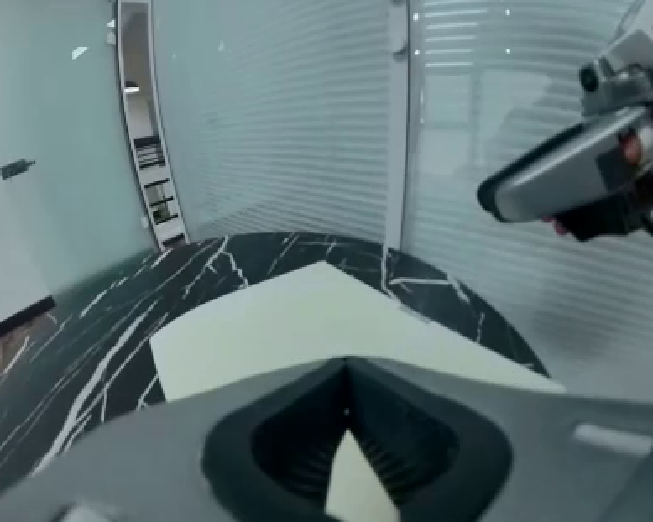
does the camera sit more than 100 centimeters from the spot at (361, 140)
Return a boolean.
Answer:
false
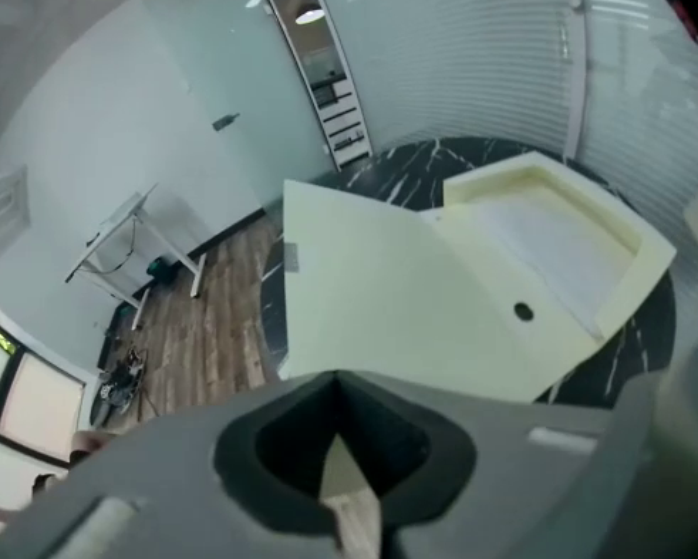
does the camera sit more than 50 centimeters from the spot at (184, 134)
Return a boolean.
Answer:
true
